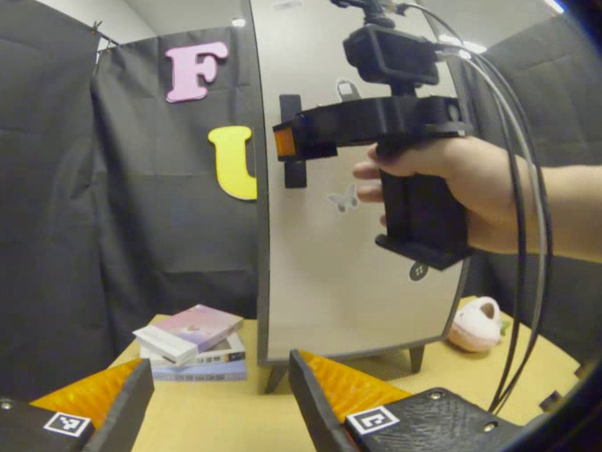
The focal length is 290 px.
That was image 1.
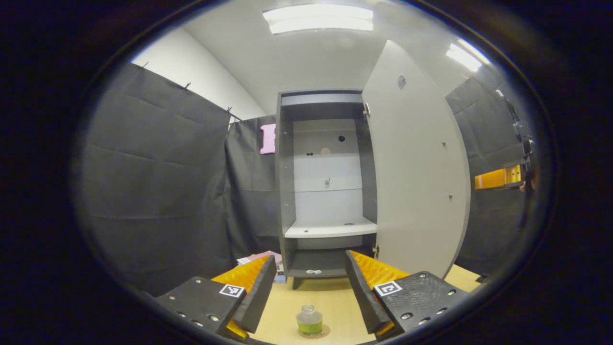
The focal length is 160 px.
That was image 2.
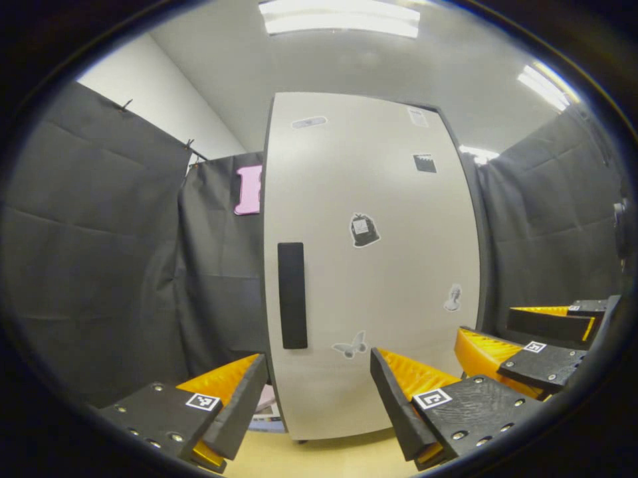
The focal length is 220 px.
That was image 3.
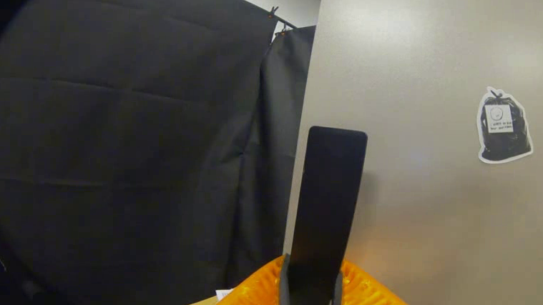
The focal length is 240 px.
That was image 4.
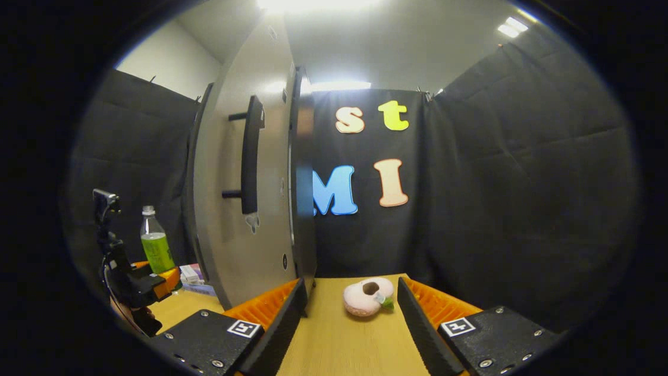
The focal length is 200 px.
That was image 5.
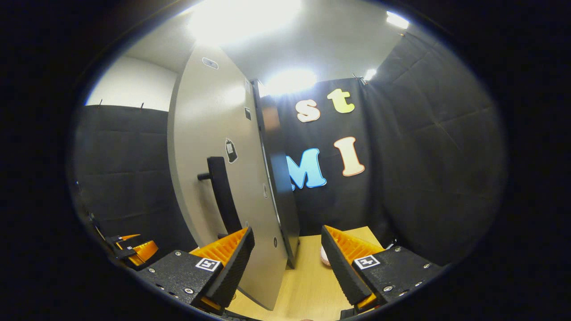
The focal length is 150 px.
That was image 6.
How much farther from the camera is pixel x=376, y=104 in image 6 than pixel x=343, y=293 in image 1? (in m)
0.354 metres

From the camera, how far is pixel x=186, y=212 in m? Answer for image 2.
0.706 metres

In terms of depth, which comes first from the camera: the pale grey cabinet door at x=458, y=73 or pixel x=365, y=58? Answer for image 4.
The pale grey cabinet door at x=458, y=73

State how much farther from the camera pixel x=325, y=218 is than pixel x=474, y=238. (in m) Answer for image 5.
0.335 metres

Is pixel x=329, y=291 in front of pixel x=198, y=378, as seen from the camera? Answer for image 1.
Yes

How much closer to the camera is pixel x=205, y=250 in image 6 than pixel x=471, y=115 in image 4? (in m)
0.022 metres

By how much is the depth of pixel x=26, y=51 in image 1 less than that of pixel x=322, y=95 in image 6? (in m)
0.617 metres

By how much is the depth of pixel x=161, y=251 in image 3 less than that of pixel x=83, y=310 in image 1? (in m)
0.299 metres

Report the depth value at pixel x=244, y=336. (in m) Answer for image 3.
0.444 metres

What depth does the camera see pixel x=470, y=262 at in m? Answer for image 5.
0.592 metres

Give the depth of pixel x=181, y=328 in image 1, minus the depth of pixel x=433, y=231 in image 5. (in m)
-0.242 metres

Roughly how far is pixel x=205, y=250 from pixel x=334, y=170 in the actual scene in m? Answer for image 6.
0.881 metres

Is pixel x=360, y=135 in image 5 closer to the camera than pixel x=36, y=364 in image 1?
No

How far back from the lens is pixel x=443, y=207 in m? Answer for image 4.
0.113 metres

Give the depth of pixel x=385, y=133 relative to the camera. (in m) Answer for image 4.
0.138 metres

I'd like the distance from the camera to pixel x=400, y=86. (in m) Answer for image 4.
0.133 metres

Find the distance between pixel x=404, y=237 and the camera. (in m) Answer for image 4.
0.125 metres

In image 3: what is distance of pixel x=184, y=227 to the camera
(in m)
0.522 metres

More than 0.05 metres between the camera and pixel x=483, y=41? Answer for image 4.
Yes

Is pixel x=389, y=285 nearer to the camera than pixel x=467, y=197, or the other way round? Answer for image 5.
Pixel x=389, y=285

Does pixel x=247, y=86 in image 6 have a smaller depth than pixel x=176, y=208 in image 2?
Yes

